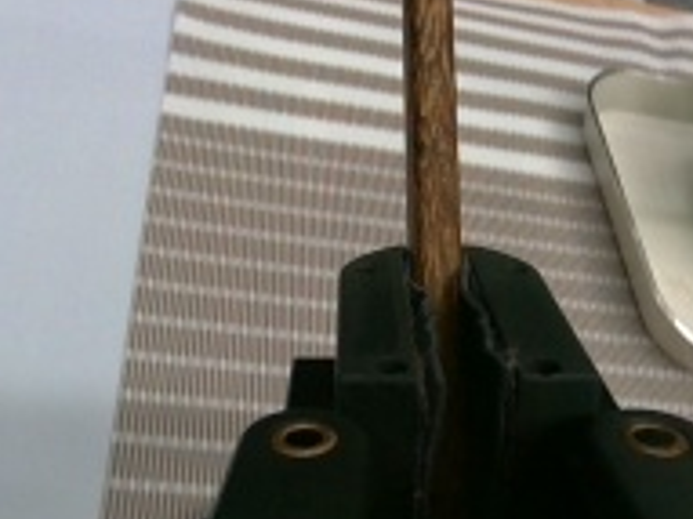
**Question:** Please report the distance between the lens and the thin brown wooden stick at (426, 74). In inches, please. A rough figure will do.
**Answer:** Estimated at 4 in.

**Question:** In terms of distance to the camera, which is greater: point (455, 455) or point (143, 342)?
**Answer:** Point (143, 342) is further away.

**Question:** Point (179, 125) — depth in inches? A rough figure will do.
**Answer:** 11 in from the camera.

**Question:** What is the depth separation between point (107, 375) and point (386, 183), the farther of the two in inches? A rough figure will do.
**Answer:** About 3 in further away.

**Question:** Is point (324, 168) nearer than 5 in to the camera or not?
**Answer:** nope

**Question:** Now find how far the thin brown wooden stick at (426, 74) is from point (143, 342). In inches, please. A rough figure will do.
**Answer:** Close to 6 in.

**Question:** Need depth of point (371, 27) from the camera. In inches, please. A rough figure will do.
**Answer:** That's 14 in.

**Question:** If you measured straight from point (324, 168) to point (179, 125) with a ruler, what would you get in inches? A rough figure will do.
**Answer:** It comes to 2 in.

